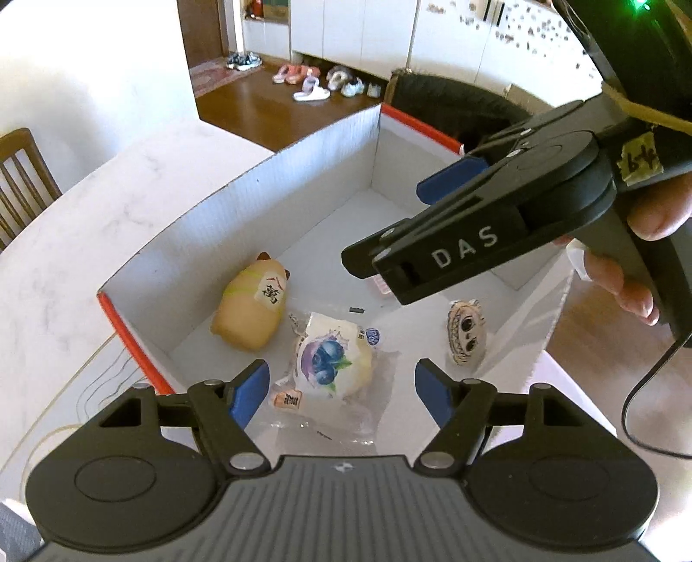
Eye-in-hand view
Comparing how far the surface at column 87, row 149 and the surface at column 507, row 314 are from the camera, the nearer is the surface at column 507, row 314.
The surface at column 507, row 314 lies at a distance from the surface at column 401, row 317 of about 106 mm.
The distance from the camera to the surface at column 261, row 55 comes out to 2154 mm.
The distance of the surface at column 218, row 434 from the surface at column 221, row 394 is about 30 mm.
